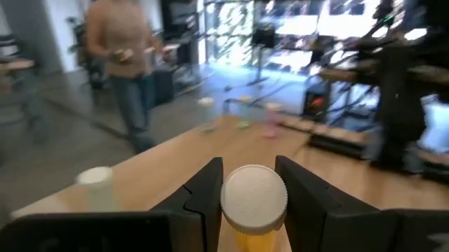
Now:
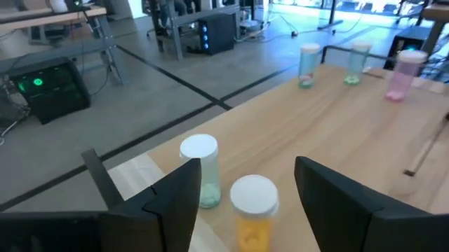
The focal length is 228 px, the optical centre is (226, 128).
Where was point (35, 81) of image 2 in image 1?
out of view
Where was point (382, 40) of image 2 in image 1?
[297, 93]
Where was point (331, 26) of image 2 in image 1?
[258, 82]
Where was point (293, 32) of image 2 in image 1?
[226, 87]
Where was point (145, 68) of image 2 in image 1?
[76, 121]
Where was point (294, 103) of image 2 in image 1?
[195, 145]
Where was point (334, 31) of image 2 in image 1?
[261, 86]
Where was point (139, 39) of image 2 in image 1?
[72, 92]
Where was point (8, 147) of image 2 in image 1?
out of view
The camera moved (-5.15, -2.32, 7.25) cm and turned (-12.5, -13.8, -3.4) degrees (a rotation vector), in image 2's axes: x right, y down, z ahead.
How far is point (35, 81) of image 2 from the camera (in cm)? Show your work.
In image 1: out of view, so can't triangulate
Depth ~ 198.4 cm
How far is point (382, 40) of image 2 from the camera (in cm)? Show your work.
In image 1: (297, 93)
Lens distortion: small
Without the rotation = (297, 93) rotated by (12.5, 13.8, 3.4) degrees = (375, 39)
Parallax in x = 375 - 382 = -7 px, too small to triangulate
Depth ~ 299.7 cm
